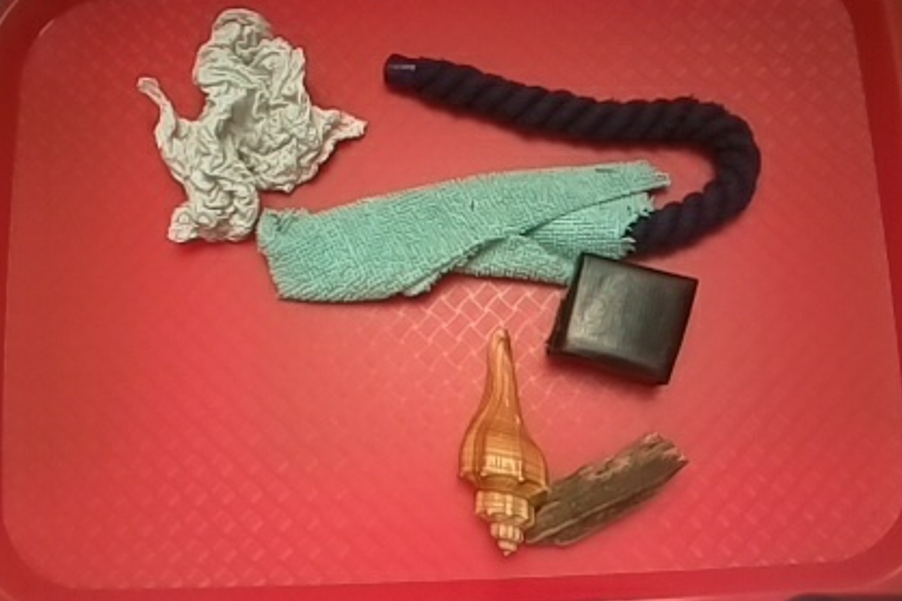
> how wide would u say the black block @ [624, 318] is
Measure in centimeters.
About 4.7 cm.
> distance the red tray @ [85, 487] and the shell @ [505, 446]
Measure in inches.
About 6.9 in.
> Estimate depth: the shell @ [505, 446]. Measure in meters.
About 0.266 m.
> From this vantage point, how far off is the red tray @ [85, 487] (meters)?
About 0.290 m.
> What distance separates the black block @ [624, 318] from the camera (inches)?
About 10.5 in.
